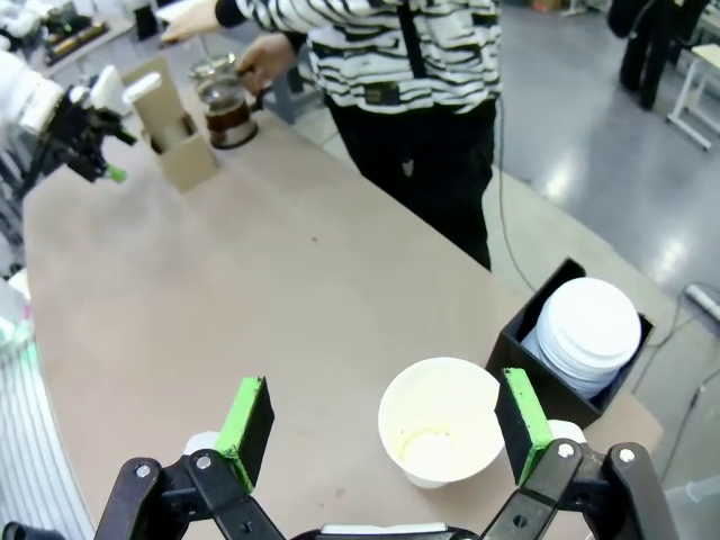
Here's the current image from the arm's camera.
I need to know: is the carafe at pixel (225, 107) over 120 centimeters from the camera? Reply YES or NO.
NO

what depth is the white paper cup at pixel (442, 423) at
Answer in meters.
~0.340 meters

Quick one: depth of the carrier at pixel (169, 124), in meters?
~0.665 meters

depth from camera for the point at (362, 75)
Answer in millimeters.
~591 millimeters

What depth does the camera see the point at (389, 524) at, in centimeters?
~35.6 centimeters

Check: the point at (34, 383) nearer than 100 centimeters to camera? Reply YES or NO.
YES

